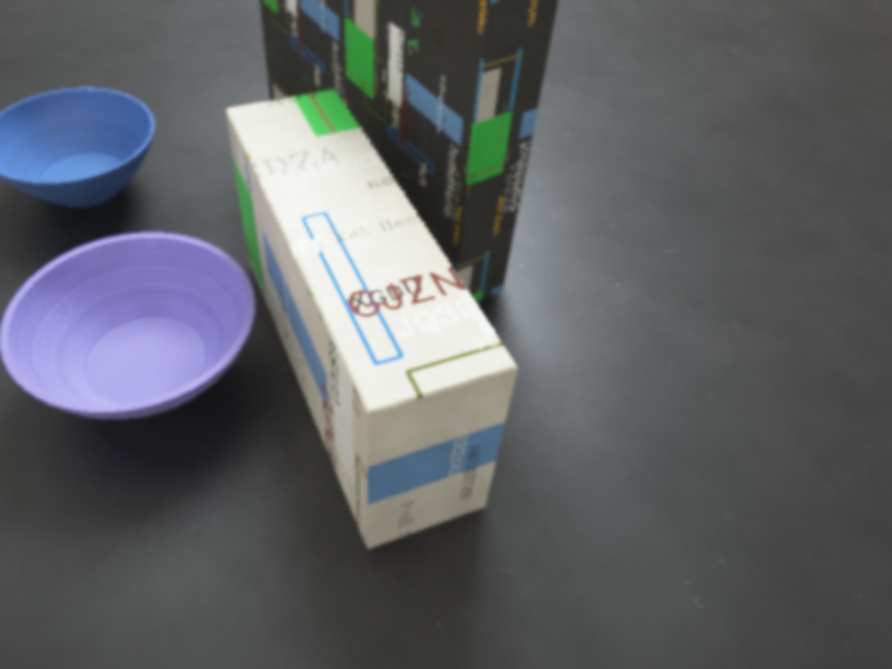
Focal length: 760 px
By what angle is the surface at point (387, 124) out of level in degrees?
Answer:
90°.
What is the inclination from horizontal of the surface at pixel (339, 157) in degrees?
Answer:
0°.
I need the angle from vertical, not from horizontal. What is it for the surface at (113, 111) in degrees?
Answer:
29°.
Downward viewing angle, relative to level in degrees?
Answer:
48°.
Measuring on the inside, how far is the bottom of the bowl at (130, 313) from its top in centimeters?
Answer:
2.8 centimetres.
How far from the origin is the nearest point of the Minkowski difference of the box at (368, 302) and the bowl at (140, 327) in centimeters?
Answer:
0.9 centimetres.
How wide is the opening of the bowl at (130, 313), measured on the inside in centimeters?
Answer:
9.1 centimetres.
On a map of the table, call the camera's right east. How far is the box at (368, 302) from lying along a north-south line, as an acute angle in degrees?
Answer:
30°.
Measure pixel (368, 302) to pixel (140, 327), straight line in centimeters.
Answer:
14.1 centimetres.
